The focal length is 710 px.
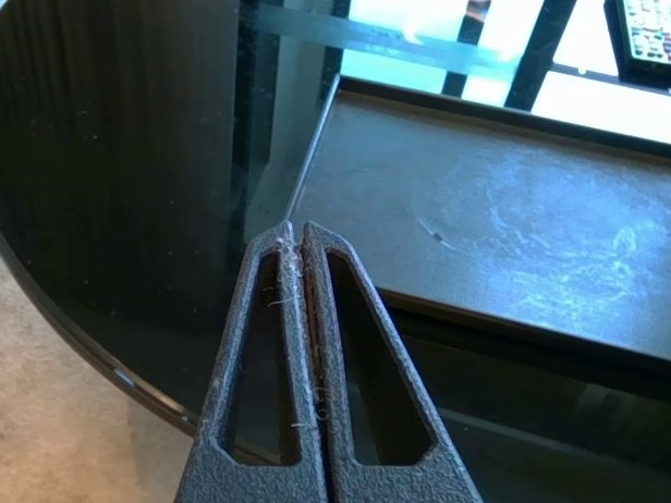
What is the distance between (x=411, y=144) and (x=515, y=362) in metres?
0.219

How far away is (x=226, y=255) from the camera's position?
49.8 centimetres

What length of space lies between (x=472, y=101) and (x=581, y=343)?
26.2 centimetres

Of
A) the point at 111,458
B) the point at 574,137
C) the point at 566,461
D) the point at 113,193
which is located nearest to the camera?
the point at 566,461

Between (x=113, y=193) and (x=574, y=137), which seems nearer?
(x=113, y=193)

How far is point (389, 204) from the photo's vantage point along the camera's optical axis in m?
0.559

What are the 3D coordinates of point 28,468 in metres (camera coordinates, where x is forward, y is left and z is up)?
(0.810, 0.371, -0.263)

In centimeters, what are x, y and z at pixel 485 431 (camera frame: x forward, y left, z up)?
(43.4, -8.7, -10.7)

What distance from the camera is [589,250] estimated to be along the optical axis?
21.61 inches

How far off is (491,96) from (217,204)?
0.305 metres

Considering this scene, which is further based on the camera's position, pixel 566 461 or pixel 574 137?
pixel 574 137

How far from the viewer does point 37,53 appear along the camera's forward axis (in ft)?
2.076

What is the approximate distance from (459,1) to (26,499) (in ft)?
2.474

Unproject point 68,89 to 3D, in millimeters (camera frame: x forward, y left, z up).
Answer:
(604, 234, 142)

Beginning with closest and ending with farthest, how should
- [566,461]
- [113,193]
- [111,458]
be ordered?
[566,461], [113,193], [111,458]

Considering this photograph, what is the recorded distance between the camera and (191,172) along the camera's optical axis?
0.556m

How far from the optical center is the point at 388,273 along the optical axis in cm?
50.6

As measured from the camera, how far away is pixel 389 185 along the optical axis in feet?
1.881

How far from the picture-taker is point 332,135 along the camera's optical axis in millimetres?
610

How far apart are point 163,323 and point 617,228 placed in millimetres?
348

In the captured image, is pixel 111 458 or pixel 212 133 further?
pixel 111 458

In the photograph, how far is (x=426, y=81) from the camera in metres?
0.702

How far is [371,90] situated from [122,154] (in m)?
0.233
